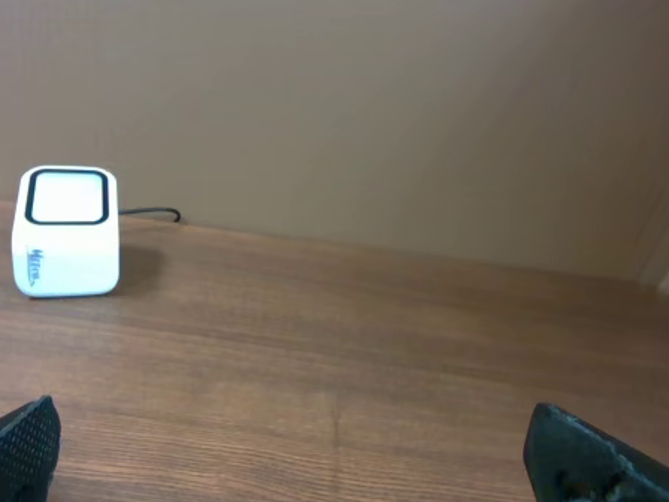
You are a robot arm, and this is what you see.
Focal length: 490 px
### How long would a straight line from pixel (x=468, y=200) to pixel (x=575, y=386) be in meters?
0.268

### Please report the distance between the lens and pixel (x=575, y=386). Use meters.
0.459

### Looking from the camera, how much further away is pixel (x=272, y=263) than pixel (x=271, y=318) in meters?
0.105

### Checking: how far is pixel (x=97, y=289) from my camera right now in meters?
0.435

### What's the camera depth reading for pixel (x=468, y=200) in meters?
0.644

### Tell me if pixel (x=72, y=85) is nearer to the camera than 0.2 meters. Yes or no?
No.

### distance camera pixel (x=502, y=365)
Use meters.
0.467

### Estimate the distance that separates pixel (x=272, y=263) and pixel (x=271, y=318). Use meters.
0.117

